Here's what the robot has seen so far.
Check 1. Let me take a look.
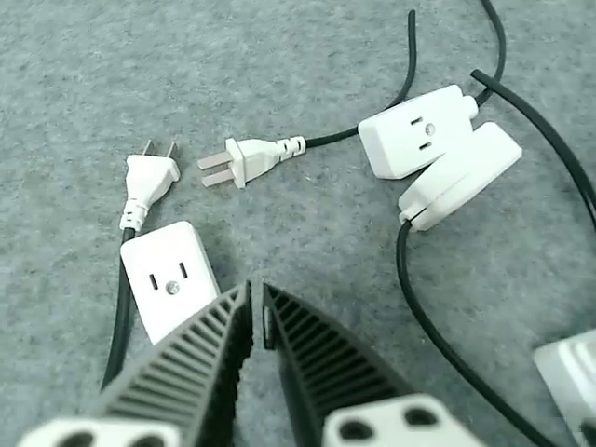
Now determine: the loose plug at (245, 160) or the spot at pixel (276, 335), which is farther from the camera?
the loose plug at (245, 160)
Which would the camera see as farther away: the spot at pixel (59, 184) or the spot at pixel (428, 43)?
the spot at pixel (428, 43)
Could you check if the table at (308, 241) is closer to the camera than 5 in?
no
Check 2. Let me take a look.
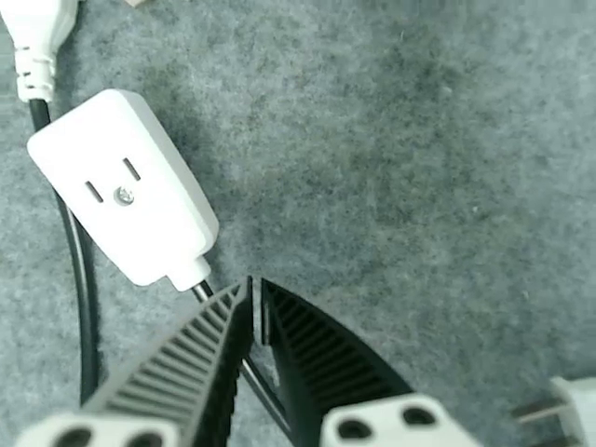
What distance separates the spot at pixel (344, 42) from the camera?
5.1 in
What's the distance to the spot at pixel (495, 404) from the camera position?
5.3 in
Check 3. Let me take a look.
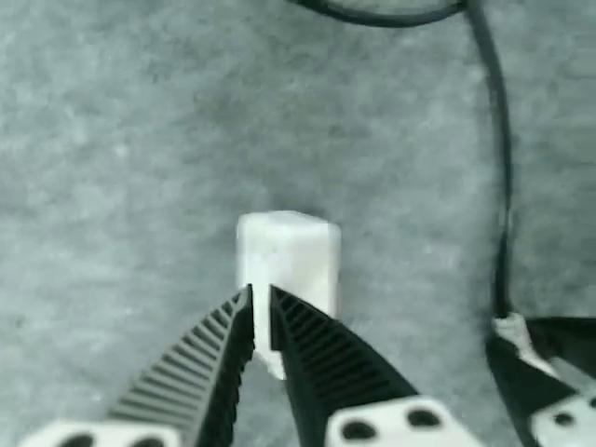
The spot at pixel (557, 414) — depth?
4.3 in
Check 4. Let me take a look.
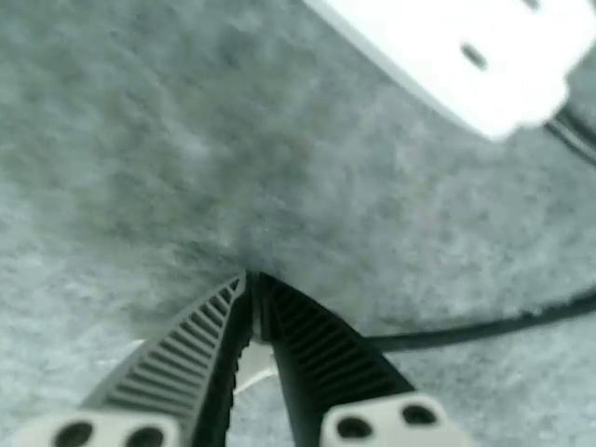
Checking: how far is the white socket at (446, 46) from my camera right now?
2.9 in
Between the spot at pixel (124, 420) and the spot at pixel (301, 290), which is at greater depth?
the spot at pixel (301, 290)
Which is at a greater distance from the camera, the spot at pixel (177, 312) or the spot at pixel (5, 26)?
the spot at pixel (177, 312)
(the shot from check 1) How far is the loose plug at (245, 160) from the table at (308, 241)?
1.9 in
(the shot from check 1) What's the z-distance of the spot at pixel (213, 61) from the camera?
9.8 in
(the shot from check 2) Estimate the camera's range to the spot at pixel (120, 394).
3.2 in
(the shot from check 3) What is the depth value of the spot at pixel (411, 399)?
3.0 in
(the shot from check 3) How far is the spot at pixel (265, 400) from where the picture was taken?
6.5 in
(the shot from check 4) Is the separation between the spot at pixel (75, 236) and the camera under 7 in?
yes
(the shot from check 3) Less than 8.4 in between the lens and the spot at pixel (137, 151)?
yes
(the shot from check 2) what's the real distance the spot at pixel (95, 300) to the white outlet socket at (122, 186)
1.9 in
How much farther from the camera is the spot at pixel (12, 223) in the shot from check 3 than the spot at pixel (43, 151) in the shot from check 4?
1.8 in
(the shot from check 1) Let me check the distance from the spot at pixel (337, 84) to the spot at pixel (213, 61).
3.0 in
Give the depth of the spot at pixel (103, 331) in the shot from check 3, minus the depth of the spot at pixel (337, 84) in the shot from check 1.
-3.3 in
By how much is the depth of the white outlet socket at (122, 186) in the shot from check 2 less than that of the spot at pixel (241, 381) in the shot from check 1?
2.2 in
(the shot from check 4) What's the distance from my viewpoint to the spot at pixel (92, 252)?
4.3 in
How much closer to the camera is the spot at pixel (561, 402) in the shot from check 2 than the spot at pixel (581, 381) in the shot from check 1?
0.8 in
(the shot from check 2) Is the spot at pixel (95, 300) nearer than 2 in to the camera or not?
no
